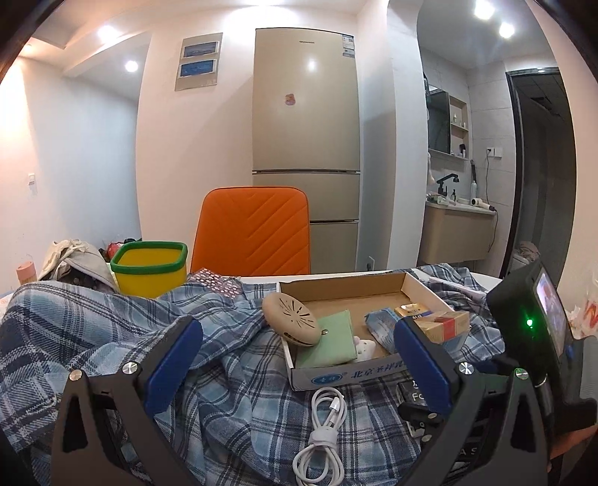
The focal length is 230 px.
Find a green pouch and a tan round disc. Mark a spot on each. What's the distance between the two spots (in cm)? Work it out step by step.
Green pouch: at (335, 348), depth ≈ 23.6 cm
Tan round disc: at (287, 316), depth ≈ 24.4 cm
Gap across the image ≈ 6.4 cm
Depth gap = 24.4 - 23.6 = 0.8 cm
Total distance = √(gap across the image² + depth gap²) = √(6.4² + 0.8²) = 6.4 cm
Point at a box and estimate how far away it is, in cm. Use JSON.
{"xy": [364, 294], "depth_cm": 39.2}
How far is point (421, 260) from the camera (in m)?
1.473
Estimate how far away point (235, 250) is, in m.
0.669
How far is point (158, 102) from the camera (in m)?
1.170
